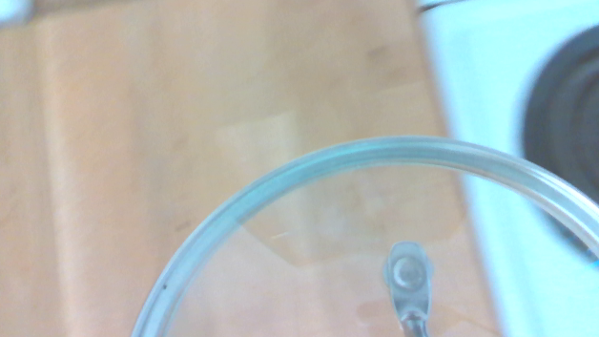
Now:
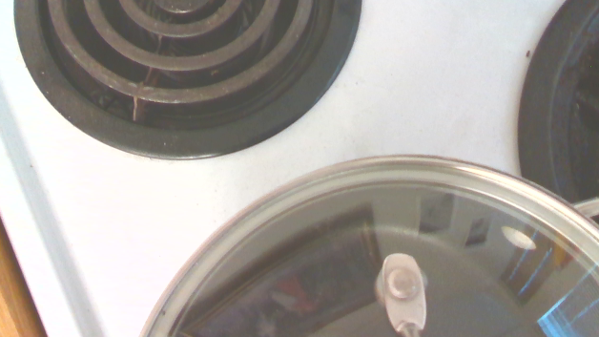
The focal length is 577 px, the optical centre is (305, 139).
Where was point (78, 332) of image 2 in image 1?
out of view
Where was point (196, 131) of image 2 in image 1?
out of view
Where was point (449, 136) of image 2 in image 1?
out of view
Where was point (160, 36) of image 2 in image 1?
out of view
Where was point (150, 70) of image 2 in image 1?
out of view
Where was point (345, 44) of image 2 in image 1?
out of view
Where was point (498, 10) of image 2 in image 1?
out of view
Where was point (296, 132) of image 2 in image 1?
out of view
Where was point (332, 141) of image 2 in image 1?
out of view
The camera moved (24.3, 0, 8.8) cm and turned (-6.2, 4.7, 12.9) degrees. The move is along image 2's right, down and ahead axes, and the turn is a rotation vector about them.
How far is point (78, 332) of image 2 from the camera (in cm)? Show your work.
Same point in image 1: out of view, so can't triangulate
Depth by eye ≈ 27.5 cm
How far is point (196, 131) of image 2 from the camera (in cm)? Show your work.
Same point in image 1: out of view, so can't triangulate
Depth by eye ≈ 29.3 cm
